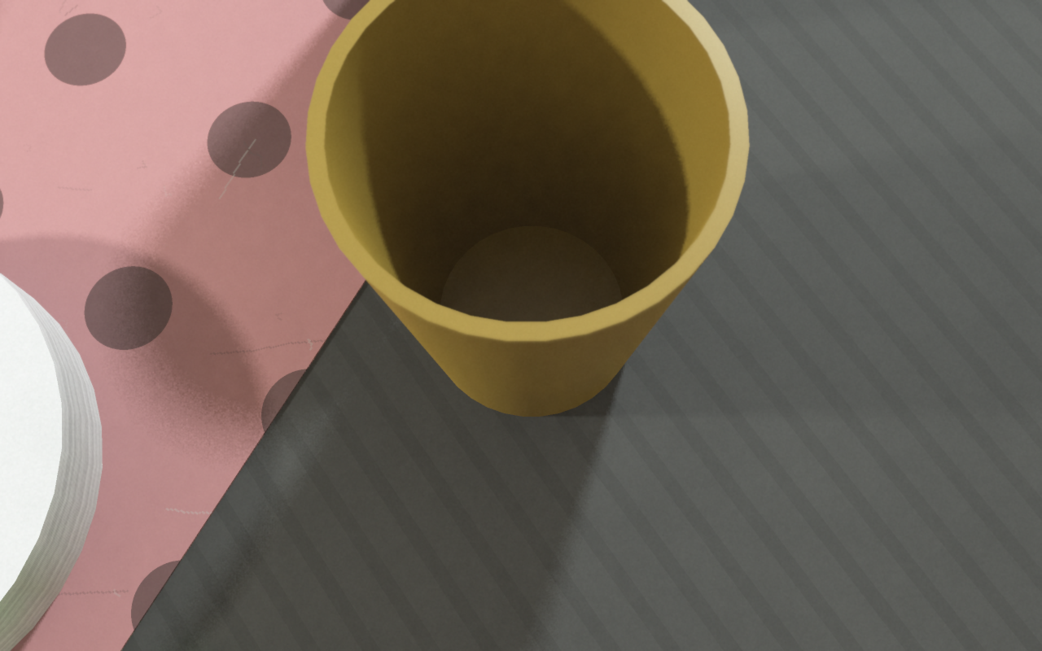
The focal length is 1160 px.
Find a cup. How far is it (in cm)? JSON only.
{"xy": [527, 179], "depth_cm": 26.4}
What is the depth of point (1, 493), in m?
0.245
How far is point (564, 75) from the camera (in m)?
0.226
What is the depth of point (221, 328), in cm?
28.1
